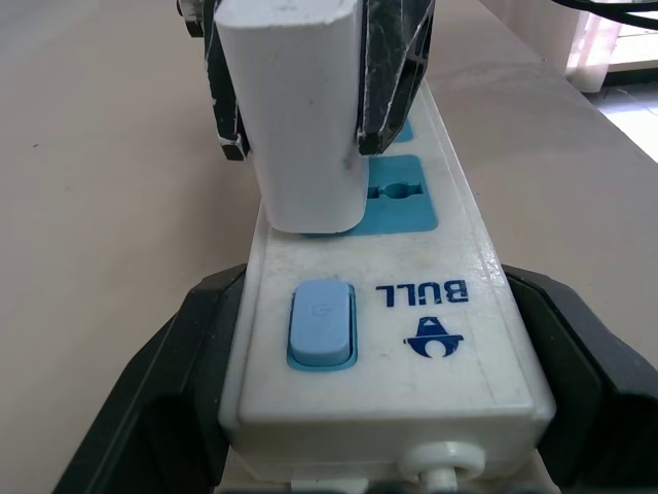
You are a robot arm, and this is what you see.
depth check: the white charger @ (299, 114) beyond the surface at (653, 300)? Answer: No.
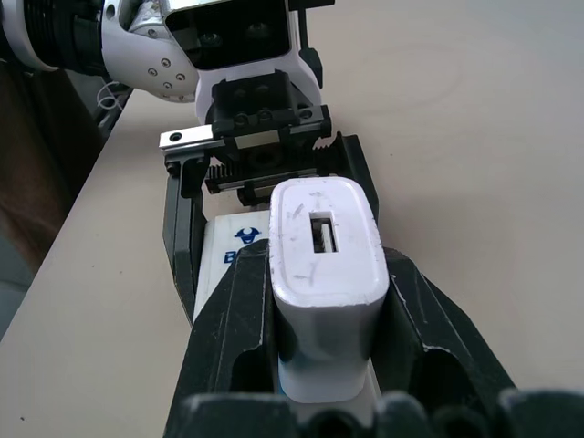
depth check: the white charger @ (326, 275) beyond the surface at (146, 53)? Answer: No.
